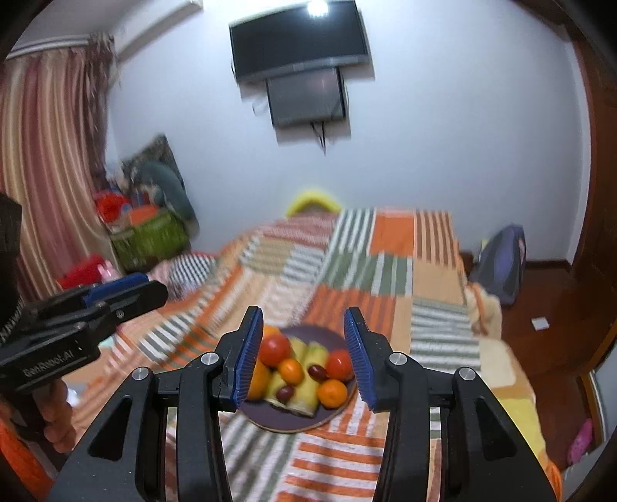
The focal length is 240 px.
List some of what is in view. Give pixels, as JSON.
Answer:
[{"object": "wall-mounted television", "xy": [301, 36]}]

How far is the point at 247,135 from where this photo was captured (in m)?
1.26

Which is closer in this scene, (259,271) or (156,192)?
(259,271)

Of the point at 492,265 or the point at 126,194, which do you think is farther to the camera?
the point at 126,194

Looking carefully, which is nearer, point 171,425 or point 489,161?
point 171,425

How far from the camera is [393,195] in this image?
4.094ft

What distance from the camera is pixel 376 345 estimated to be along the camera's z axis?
87mm

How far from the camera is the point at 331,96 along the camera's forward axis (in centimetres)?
98.9

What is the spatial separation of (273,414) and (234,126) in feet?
4.72

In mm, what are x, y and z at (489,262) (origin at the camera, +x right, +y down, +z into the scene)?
(1067, 35, 1040)

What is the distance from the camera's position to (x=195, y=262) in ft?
3.08

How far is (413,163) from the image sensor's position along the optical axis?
44.29 inches

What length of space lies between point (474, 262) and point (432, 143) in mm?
807

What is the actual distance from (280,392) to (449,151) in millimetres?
1352

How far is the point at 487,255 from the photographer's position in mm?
1070

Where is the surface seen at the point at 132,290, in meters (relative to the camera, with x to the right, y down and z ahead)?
(-0.105, 0.021, 0.120)

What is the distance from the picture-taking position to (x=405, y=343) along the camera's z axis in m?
0.34

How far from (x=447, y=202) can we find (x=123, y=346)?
154.6 centimetres
